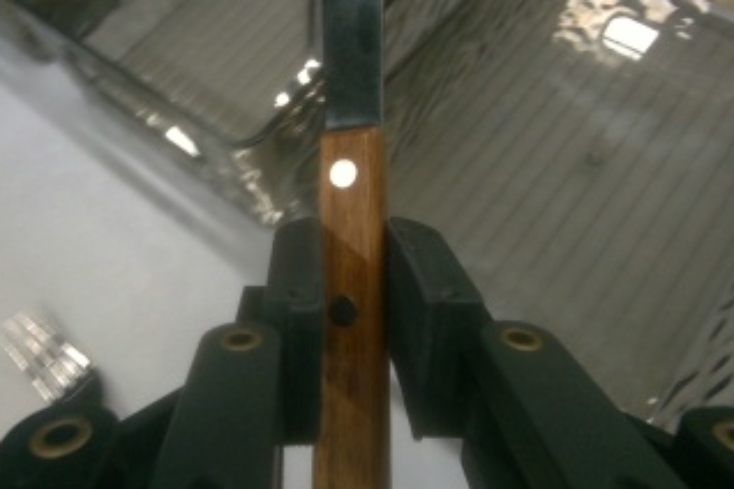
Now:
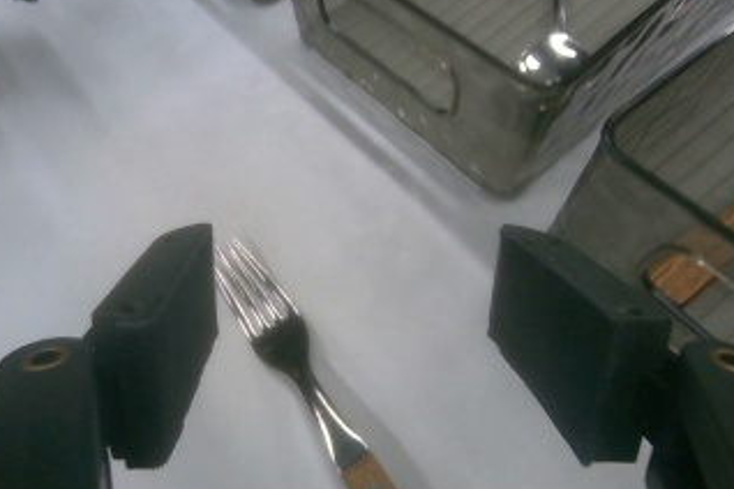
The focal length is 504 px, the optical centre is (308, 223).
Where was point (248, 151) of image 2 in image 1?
[39, 215]
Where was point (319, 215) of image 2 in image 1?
[111, 269]
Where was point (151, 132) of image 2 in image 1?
out of view
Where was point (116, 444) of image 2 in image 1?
on the gripper
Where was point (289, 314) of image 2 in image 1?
[87, 372]
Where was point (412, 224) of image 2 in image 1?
[196, 265]
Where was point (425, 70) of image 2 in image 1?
[201, 113]
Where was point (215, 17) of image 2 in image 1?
out of view
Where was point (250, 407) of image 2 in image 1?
hidden
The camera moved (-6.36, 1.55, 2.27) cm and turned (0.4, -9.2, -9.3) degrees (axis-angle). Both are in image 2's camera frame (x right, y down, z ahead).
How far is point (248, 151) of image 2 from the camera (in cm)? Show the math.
Match in image 1: (39, 215)
Lens distortion: small
Without the rotation = (39, 215) rotated by (-0.4, 9.2, 9.3) degrees = (139, 185)
Disparity in x = 139 - 248 = -109 px
Pixels from centre = 139 - 308 = -169 px
Depth = (focal length × move right - pixels from centre × move ahead) / disparity = (504 × (-6.36) - (-169) × 2.27) / (-109) = (-3205.44 - (-383.63)) / (-109) = -2821.81 / (-109) = 25.9 cm
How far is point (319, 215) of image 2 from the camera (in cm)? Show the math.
Match in image 1: (111, 269)
Lens distortion: small
Without the rotation = (111, 269) rotated by (-0.4, 9.2, 9.3) degrees = (194, 246)
Disparity in x = 194 - 319 = -125 px
Pixels from centre = 194 - 308 = -114 px
Depth = (focal length × move right - pixels from centre × move ahead) / disparity = (504 × (-6.36) - (-114) × 2.27) / (-125) = (-3205.44 - (-258.78)) / (-125) = -2946.66 / (-125) = 23.6 cm
